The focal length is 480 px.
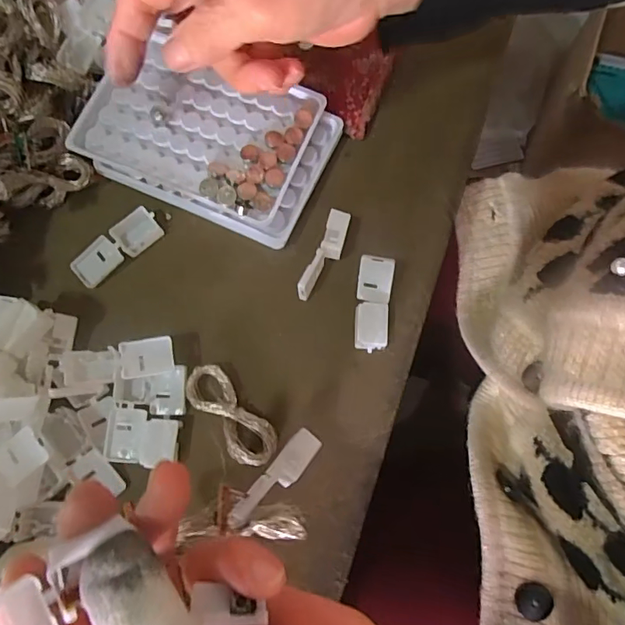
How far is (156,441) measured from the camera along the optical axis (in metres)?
0.25

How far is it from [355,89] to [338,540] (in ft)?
0.89

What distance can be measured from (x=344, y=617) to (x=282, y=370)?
0.13 meters

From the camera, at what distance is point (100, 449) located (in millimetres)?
253

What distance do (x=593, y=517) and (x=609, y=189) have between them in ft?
0.74

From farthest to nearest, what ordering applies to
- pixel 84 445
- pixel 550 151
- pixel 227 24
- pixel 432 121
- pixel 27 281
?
pixel 550 151 > pixel 432 121 > pixel 27 281 > pixel 84 445 > pixel 227 24

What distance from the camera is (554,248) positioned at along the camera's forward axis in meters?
0.32

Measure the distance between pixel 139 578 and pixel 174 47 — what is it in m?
0.22

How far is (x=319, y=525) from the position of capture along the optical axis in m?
0.25

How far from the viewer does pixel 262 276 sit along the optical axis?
28.4 centimetres

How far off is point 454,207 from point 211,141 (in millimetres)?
155

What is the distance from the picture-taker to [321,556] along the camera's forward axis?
0.24 meters

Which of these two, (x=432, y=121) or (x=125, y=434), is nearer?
(x=125, y=434)

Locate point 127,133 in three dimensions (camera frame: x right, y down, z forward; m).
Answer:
(-0.110, -0.107, 0.285)

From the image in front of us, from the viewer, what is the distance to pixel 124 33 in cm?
22.5

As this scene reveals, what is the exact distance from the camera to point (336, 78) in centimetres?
31.2

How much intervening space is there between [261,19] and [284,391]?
0.18 m

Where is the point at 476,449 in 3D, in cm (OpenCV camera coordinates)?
(10.2, 8.5, 29.7)

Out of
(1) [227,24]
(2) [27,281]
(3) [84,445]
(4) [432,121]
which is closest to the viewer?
(1) [227,24]

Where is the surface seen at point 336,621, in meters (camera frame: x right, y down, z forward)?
(0.008, 0.106, 0.163)

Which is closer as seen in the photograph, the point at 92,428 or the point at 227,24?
the point at 227,24

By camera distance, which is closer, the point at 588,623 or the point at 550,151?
the point at 588,623

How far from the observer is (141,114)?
0.945 feet
